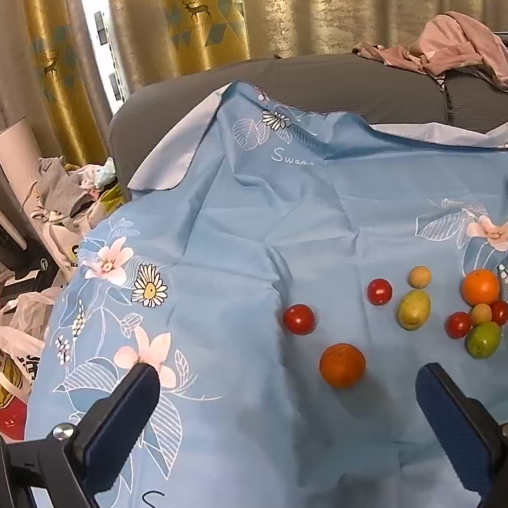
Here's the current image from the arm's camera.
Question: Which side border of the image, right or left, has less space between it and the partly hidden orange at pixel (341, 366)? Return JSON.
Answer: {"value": "right"}

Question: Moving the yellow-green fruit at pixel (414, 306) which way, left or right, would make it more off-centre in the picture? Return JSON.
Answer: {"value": "right"}

